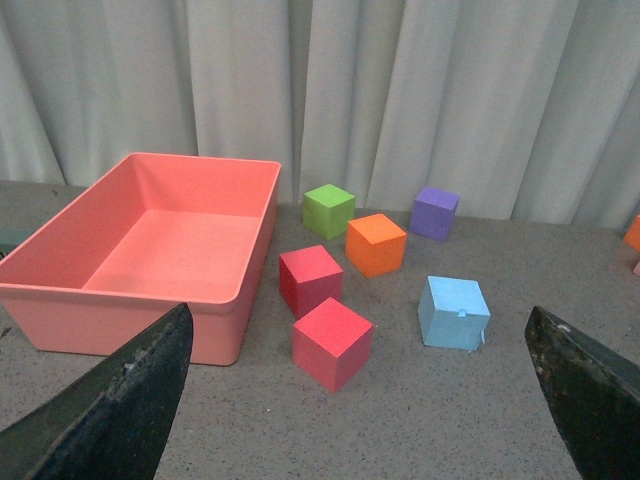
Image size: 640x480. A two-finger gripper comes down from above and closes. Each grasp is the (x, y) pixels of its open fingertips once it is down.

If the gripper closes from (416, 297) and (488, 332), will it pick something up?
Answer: Yes

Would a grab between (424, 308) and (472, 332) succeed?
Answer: No

